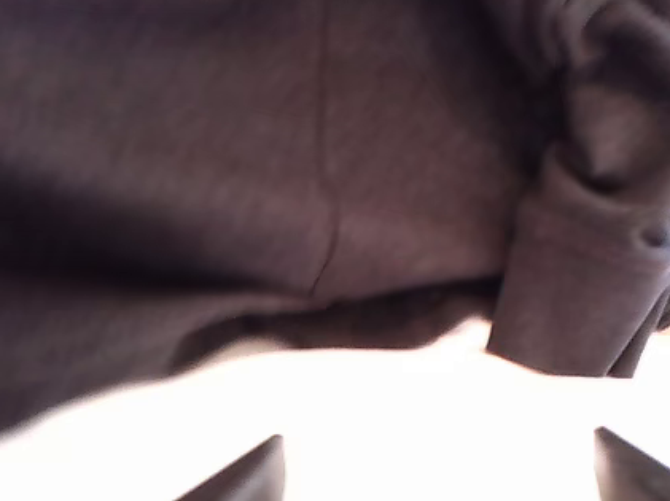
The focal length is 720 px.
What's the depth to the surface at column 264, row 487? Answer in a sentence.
Relative to the camera, the surface at column 264, row 487 sits at a depth of 11.6 centimeters.
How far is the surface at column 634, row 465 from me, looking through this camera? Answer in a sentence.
The distance between the camera and the surface at column 634, row 465 comes out to 10.6 centimeters.
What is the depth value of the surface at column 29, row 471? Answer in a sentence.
The camera is separated from the surface at column 29, row 471 by 28.6 centimeters.
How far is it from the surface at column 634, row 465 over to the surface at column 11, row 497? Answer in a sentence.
Taking depth into account, the surface at column 634, row 465 and the surface at column 11, row 497 are 24.4 centimeters apart.
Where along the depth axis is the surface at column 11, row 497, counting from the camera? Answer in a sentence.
In this image, the depth of the surface at column 11, row 497 is roughly 27.6 centimeters.
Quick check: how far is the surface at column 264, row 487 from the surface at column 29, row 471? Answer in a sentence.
A straight line from the surface at column 264, row 487 to the surface at column 29, row 471 would be 20.5 centimeters long.
